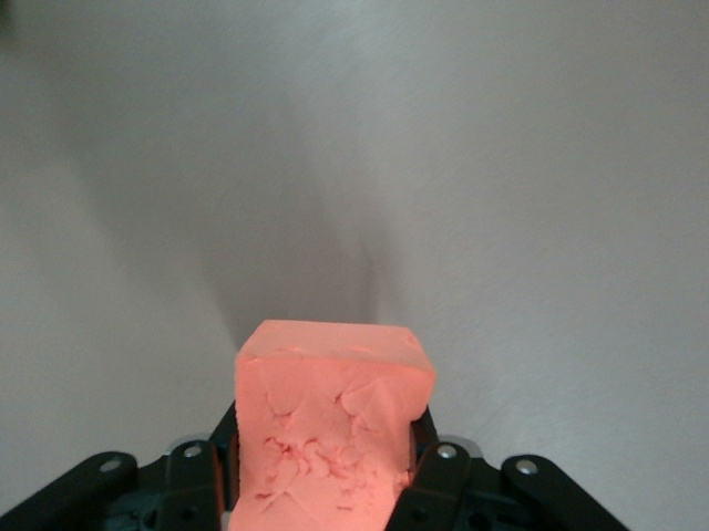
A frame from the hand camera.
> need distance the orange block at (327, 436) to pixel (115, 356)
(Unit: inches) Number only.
6.4
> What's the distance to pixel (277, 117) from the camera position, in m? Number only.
0.214
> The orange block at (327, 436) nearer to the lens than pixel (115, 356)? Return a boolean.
true
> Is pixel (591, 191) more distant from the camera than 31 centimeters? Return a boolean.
false
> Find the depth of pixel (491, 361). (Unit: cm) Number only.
22.0
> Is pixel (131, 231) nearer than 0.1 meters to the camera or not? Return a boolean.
false
